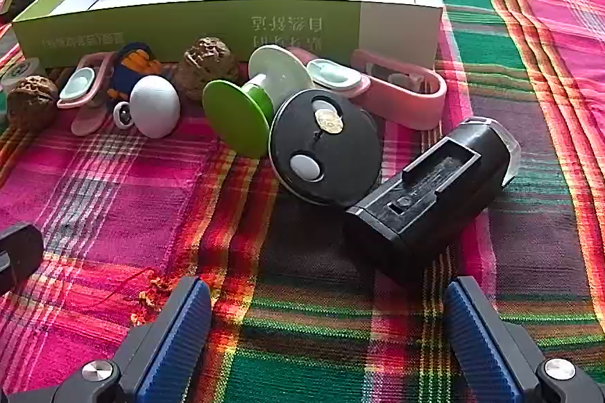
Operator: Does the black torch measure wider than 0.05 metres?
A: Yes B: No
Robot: B: No
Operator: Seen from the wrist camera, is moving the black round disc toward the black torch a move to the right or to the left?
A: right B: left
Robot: A: right
